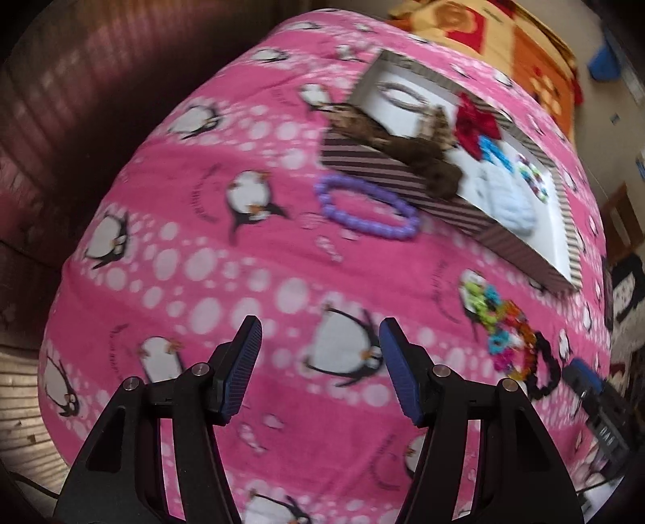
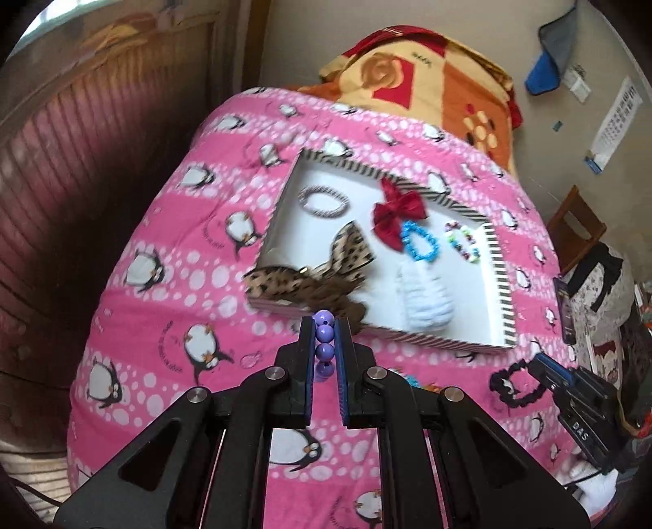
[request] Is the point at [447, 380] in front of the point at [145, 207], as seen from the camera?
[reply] yes
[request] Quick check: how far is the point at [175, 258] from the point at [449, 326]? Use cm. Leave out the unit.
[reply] 32.7
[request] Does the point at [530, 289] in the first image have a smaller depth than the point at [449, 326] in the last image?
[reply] yes
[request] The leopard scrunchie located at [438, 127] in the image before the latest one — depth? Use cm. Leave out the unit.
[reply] 19.0
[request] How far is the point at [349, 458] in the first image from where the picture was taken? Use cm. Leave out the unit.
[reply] 12.5
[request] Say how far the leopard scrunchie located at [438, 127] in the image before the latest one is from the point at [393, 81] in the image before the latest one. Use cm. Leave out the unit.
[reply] 12.8
